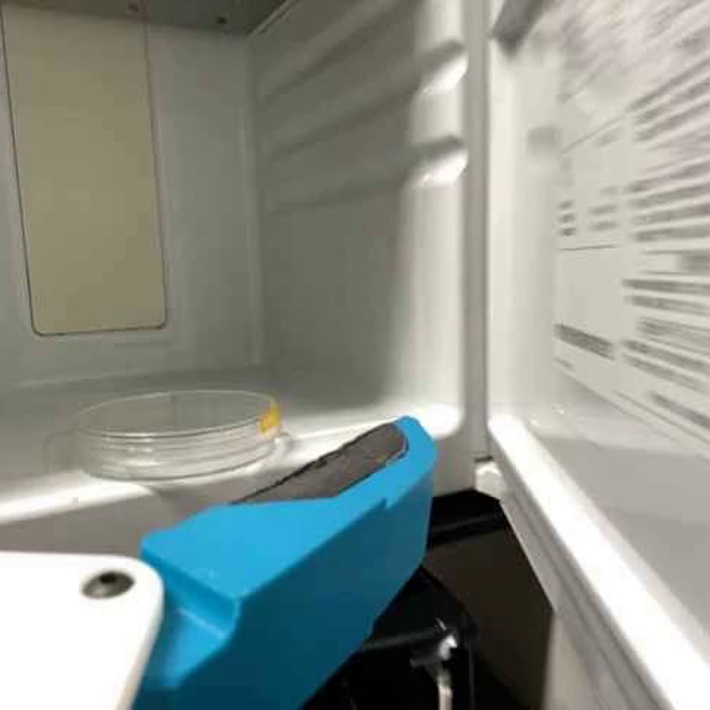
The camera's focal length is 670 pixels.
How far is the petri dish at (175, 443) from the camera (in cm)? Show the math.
Actual size: about 8.7 cm
Opposite edges: (74, 446), (279, 426)
Size in the image = sqrt((279 - 74)^2 + (446 - 426)^2) = 206 px
Distance = focal length * actual size / size in the image = 670 * 8.7 / 206 = 28.3 cm
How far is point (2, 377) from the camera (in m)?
0.482
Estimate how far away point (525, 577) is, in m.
0.354
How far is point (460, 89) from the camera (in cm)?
31.6
